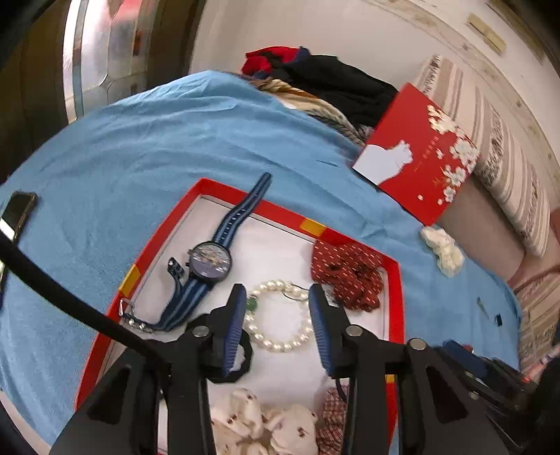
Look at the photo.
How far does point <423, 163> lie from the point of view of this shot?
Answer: Approx. 35.3 cm
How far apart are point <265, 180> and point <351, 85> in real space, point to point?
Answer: Approx. 50.6 cm
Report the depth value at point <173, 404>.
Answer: Approx. 3.8 cm
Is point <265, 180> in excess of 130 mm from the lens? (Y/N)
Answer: Y
